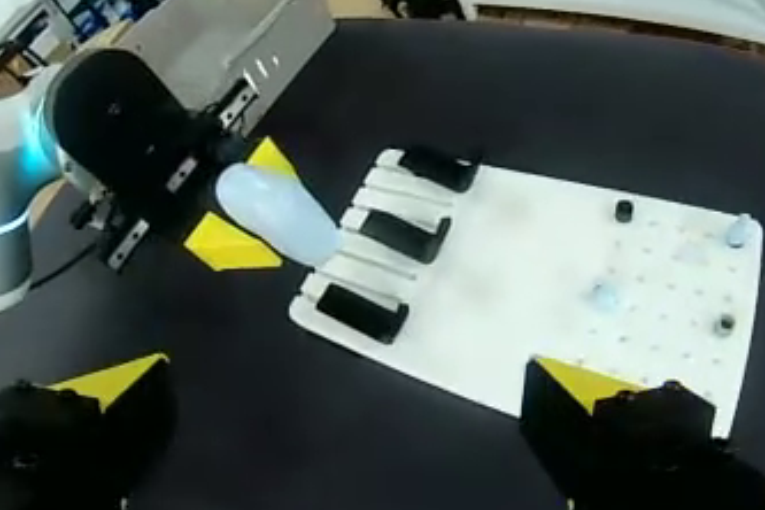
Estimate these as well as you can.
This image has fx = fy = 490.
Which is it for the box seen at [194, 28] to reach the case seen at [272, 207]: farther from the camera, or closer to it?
closer
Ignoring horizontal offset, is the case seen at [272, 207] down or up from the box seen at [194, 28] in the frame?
down
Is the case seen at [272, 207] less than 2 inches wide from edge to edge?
yes
